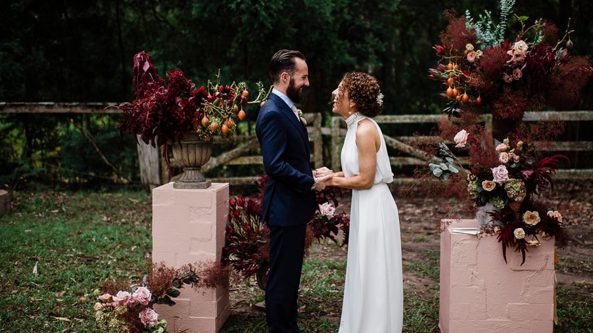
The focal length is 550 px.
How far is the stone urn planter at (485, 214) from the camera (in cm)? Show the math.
Opposite edges: (488, 202), (481, 228)
Physical span: about 21.2 cm
Span in pixels = sqrt((488 - 481)^2 + (228 - 202)^2) = 27 px
Depth = focal length * physical span / span in pixels = 550 * 21.2 / 27 = 431.9 cm
